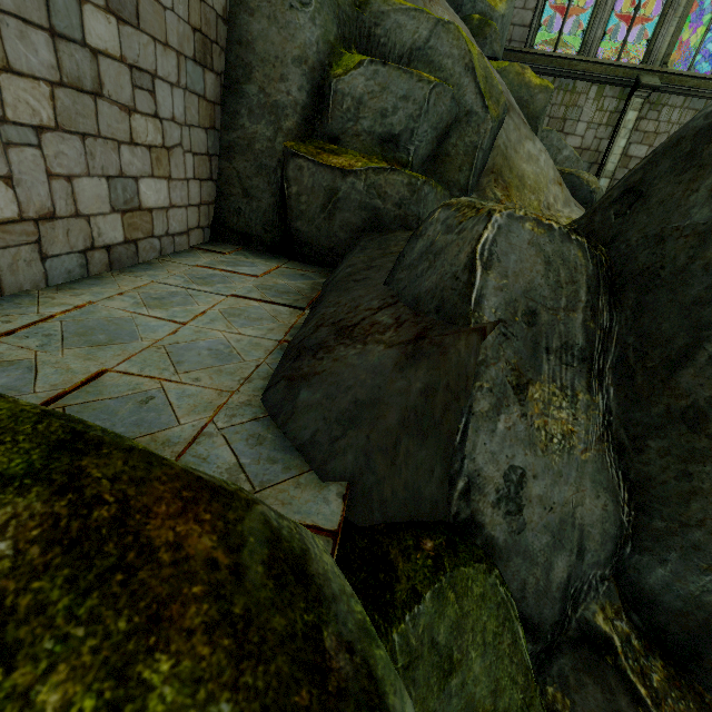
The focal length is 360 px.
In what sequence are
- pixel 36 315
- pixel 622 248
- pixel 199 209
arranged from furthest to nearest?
pixel 199 209 > pixel 36 315 > pixel 622 248

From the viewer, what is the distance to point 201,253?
4.98 meters

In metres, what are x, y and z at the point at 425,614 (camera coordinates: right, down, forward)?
(0.27, 1.02, 1.40)

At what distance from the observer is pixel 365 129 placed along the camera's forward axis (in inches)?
207

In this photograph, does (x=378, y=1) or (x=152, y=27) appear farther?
(x=378, y=1)

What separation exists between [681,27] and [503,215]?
17.1 metres

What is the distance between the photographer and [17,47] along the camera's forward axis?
255 centimetres

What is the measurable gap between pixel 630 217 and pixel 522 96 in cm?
992

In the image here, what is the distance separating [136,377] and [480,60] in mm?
7442

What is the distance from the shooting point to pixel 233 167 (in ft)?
17.8

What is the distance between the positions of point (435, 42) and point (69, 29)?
5118mm

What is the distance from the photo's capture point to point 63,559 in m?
0.49

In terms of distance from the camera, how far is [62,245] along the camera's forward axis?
3.19m

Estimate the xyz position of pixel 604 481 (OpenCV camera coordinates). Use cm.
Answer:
(129, 65, 185)

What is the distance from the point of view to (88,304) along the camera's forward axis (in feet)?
9.63

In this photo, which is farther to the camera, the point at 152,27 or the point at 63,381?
the point at 152,27

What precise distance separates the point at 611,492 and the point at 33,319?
3.80 m

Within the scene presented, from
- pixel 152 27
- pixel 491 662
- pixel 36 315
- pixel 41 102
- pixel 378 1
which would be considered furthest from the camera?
pixel 378 1

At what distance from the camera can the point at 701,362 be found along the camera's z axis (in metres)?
1.57

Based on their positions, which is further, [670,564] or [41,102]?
[41,102]

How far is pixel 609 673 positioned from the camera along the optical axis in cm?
171

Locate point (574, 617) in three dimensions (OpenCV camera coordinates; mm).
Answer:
(1127, 1351, 1836)

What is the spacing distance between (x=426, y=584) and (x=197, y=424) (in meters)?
1.32
